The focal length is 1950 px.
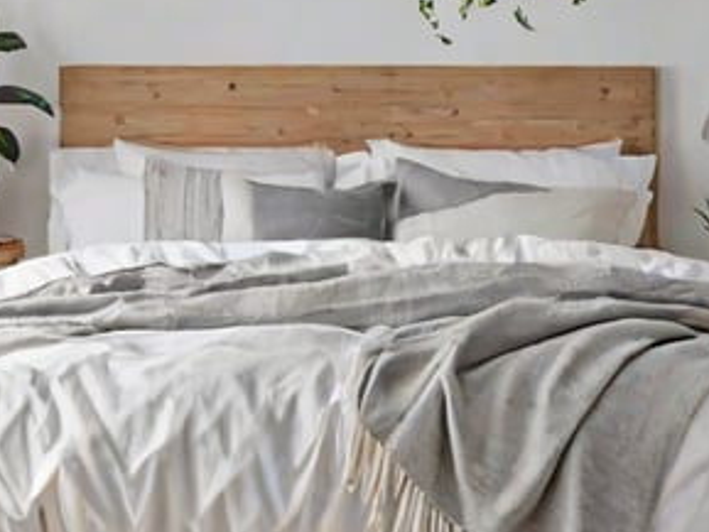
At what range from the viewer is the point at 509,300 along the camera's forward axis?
4067 millimetres

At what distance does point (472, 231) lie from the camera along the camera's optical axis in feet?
17.7

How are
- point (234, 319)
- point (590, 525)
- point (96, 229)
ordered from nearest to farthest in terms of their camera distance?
1. point (590, 525)
2. point (234, 319)
3. point (96, 229)

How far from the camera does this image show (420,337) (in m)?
3.84

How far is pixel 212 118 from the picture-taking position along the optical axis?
614cm

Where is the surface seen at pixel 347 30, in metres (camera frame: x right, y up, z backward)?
(-0.02, 0.74, -6.14)

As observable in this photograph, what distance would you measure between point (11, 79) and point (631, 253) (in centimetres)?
219

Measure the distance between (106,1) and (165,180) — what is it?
2.71 feet

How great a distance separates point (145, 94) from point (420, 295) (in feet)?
7.44

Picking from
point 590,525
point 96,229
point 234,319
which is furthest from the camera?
point 96,229

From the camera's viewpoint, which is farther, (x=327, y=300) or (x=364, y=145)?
(x=364, y=145)

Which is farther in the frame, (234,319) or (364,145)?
(364,145)

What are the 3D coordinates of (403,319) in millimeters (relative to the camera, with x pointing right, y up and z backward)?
(102, -112, -4059)

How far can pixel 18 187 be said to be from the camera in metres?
6.21

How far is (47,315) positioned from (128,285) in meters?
0.33

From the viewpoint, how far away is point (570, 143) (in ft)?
20.1

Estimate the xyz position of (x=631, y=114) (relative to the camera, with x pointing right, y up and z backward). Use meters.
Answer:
(0.87, 0.48, -6.12)

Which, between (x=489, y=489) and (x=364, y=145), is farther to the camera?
(x=364, y=145)

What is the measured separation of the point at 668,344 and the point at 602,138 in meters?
2.35

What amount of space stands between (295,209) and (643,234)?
1.28m

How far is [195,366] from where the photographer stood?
3.66 meters

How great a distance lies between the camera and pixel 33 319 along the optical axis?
4.14 metres

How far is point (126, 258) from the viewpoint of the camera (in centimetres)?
495
